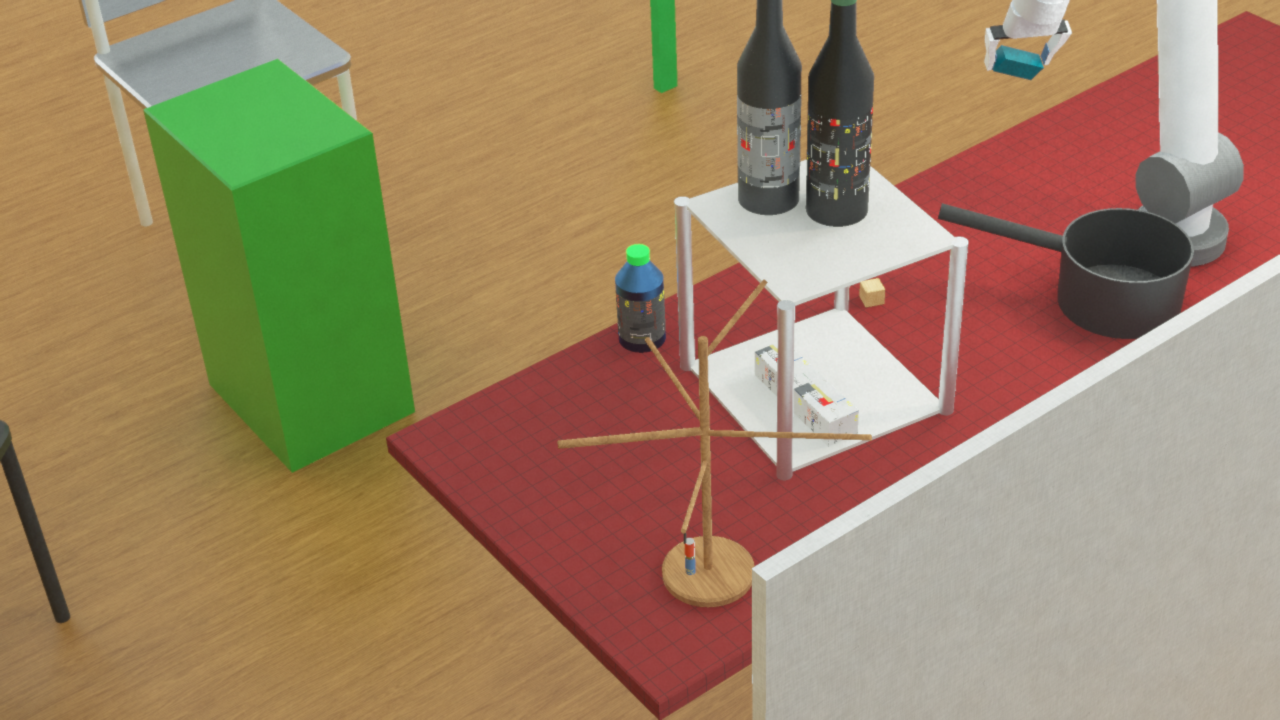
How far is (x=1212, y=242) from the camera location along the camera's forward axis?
256.4cm

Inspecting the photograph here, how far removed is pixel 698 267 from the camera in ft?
13.637

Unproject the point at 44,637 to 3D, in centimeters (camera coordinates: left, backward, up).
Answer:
(107.6, -335.9, -50.1)

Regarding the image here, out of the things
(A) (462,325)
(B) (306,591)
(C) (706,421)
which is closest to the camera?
(C) (706,421)

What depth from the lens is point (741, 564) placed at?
2148 mm

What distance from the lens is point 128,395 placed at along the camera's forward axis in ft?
12.750

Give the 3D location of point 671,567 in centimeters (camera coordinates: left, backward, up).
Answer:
(-3.6, -214.9, -24.0)

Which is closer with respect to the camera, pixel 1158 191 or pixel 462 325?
pixel 1158 191

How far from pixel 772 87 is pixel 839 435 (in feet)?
1.486

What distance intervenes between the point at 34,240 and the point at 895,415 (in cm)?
266.7

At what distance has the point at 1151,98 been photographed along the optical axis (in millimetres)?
2927

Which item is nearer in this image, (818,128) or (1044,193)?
(818,128)

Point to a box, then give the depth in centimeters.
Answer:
(810, 395), 232.7 centimeters

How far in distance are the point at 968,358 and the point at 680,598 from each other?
22.58 inches

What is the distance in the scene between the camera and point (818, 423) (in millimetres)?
2312

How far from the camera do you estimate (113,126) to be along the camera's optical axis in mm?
4728

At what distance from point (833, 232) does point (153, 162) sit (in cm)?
278.3

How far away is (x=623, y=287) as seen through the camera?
242.5cm
